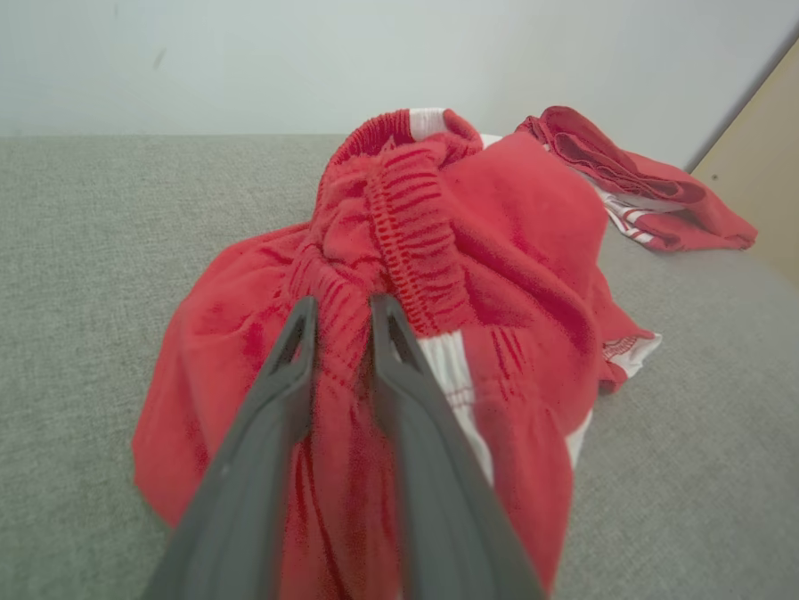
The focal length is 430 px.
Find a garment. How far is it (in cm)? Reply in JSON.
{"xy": [668, 213], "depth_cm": 32.6}
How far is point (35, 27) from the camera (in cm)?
32.4
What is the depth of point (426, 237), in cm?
11.3
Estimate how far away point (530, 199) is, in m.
0.129
